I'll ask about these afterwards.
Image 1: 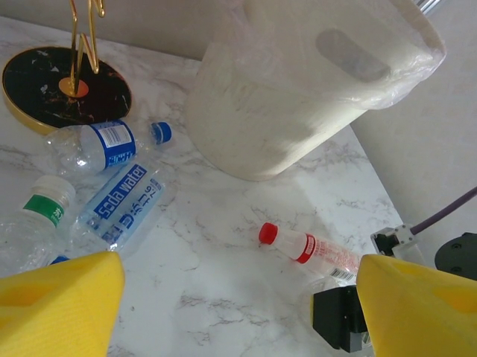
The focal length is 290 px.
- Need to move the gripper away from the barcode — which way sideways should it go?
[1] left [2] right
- [2]
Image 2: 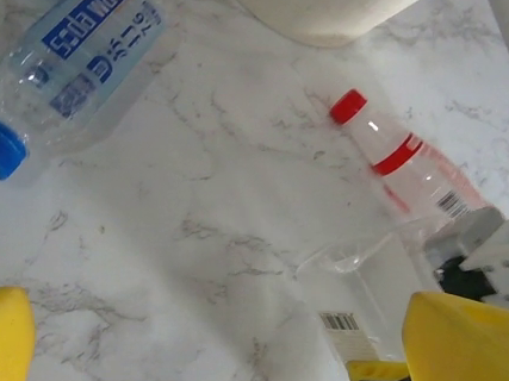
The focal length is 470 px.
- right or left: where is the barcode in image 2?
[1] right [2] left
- [1]
